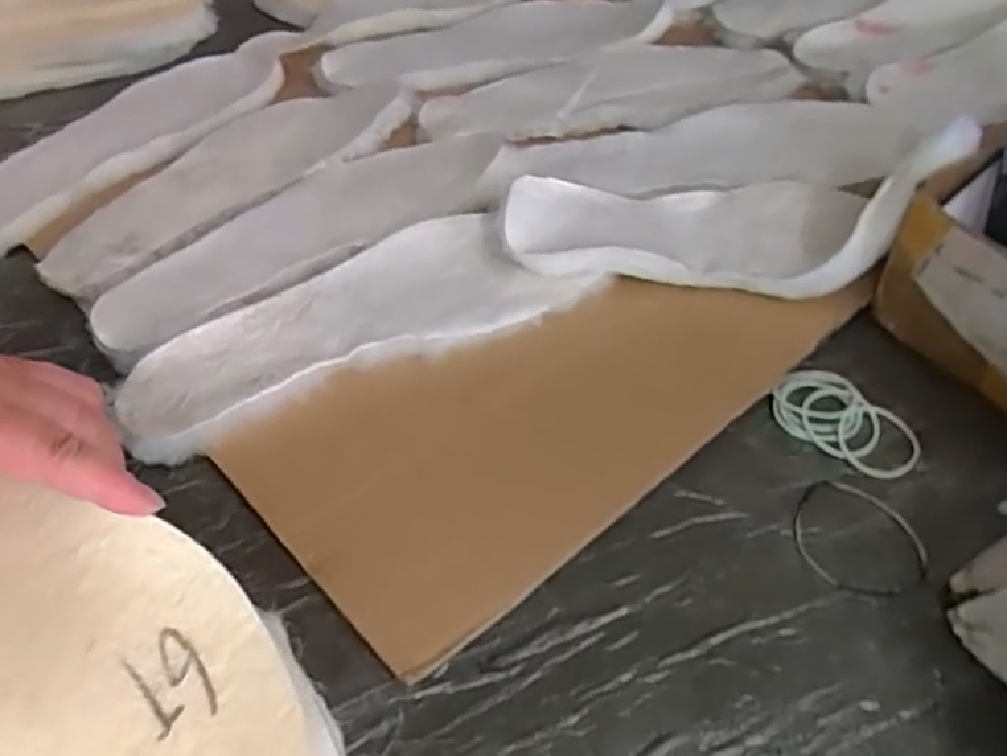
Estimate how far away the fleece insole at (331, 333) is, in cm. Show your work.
Opposite edges: (136, 459), (595, 276)
Actual size ≈ 28.2 cm
Apparent size = √((595 − 136)² + (459 − 276)²) = 494 px
Focal length ≈ 830 px
Distance from the camera = focal length × actual size ÷ apparent size = 830 × 28.2 ÷ 494 = 47.4 cm
